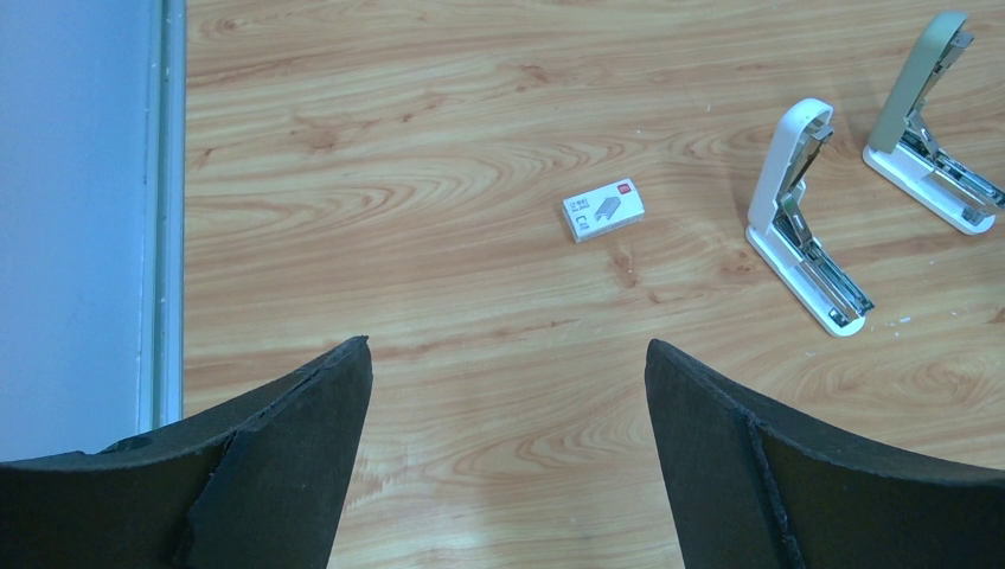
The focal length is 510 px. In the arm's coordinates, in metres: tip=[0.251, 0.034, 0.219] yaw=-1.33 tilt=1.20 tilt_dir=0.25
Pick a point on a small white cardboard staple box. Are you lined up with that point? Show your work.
Small white cardboard staple box: pixel (603, 209)
Spot straight below the gripper: (514, 409)
Error right in the picture ≈ 0.065 m
Error up in the picture ≈ 0.143 m
Picture right, in the arm's axes = (cos(yaw), sin(yaw)) = (cos(-1.33), sin(-1.33)) = (0.238, -0.971)
Picture up, in the arm's axes = (-sin(yaw), cos(yaw)) = (0.971, 0.238)
Move = error right × picture right + error up × picture up = 0.065 × (0.238, -0.971) + 0.143 × (0.971, 0.238) = (0.154, -0.029) m
New position = tip + move = (0.251, 0.034) + (0.154, -0.029) = (0.405, 0.005) m
Length of the move = √(0.154² + (-0.029)²) = 0.157 m
Lined up (within 0.02 m)? 0.157 ≥ 0.02, so no
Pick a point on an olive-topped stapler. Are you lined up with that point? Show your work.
Olive-topped stapler: pixel (903, 100)
Spot straight below the gripper: (514, 409)
Error right in the picture ≈ 0.271 m
Error up in the picture ≈ 0.208 m
Picture right, in the arm's axes = (cos(yaw), sin(yaw)) = (cos(-1.33), sin(-1.33)) = (0.238, -0.971)
Picture up, in the arm's axes = (-sin(yaw), cos(yaw)) = (0.971, 0.238)
Move = error right × picture right + error up × picture up = 0.271 × (0.238, -0.971) + 0.208 × (0.971, 0.238) = (0.266, -0.214) m
New position = tip + move = (0.251, 0.034) + (0.266, -0.214) = (0.517, -0.180) m
Length of the move = √(0.266² + (-0.214)²) = 0.341 m
Lined up (within 0.02 m)? 0.341 ≥ 0.02, so no
